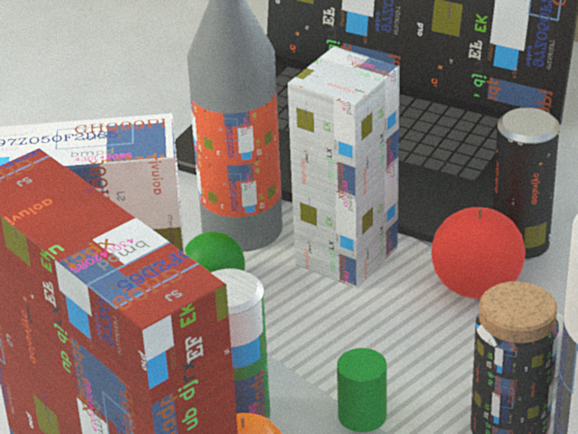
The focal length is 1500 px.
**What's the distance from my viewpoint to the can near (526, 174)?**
About 129.5 centimetres

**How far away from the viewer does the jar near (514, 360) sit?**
About 109.6 centimetres

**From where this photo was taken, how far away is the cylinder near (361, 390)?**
About 115.8 centimetres

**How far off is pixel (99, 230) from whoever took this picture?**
About 94.3 centimetres

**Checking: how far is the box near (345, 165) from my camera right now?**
About 125.8 centimetres

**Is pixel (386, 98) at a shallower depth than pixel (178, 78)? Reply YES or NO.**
YES

